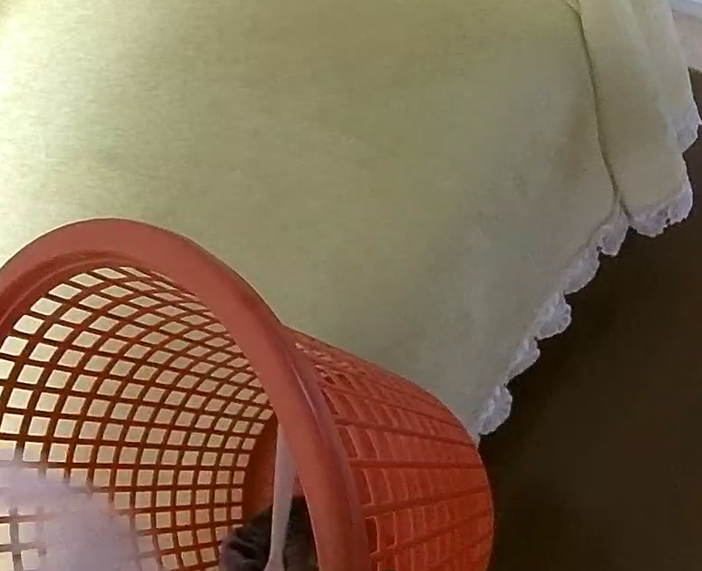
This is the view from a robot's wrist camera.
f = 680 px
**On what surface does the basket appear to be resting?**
It appears to be resting on a pale yellow-green cloth with white scalloped trim.

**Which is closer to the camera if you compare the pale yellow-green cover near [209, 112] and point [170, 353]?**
point [170, 353]

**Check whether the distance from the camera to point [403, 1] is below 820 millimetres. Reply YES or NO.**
YES

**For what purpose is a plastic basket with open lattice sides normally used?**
It is normally used for holding items such as laundry or waste paper.

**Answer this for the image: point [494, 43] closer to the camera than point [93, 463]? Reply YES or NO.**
NO

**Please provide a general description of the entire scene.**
An orange-red plastic basket with a lattice of square openings lies tipped on its side against a pale yellow-green cloth. The cloth has a white scalloped trim along its edge, and a dark brown area is visible beyond it. Something dark and a pale strip can be seen inside the basket, and a blurred whitish shape appears at the lower left.

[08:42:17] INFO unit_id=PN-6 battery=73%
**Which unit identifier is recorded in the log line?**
PN-6

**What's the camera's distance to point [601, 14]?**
413 millimetres

